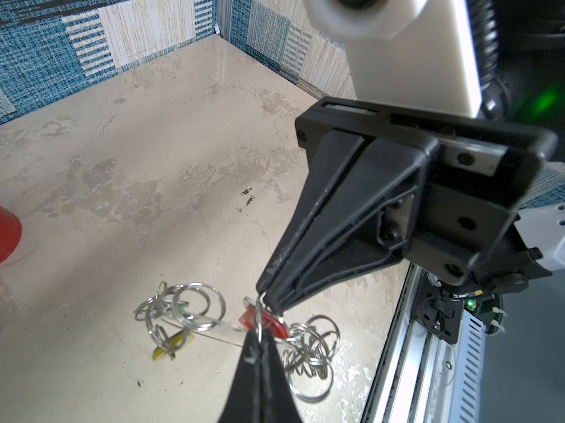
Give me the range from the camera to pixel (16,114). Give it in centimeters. Its depth is about 39.1 cm.
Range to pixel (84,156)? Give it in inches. Roughly 14.8 in.
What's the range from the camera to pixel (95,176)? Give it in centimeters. It's roughly 36.6 cm from the lens.
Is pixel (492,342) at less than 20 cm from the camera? No
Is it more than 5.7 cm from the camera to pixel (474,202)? Yes
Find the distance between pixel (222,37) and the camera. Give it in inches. 28.0 in, roughly.
